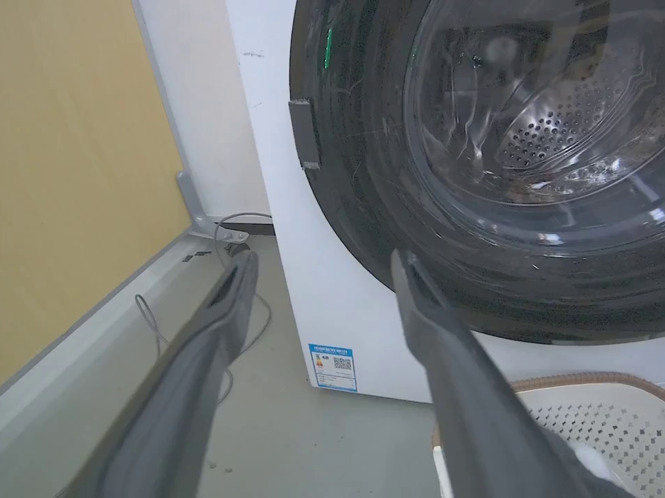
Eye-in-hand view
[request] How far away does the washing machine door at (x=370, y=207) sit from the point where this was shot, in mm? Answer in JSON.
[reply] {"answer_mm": 337}
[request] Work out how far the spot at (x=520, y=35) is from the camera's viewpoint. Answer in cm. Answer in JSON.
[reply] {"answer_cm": 28.2}
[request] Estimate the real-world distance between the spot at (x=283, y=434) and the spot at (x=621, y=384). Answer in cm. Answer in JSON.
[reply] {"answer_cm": 48.1}
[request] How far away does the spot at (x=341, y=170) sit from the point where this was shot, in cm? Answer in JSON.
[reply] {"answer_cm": 31.8}
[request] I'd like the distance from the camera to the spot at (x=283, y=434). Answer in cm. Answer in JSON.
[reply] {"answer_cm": 56.1}
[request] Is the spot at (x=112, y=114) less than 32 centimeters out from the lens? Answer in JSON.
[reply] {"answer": false}
